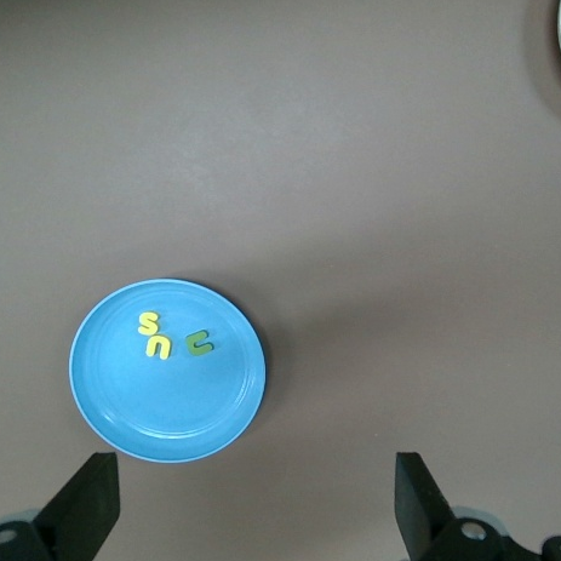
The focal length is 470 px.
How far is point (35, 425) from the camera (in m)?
0.506
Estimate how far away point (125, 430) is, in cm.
49.8
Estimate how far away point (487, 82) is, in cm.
47.1
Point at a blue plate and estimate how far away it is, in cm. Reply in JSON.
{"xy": [167, 366], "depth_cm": 49.5}
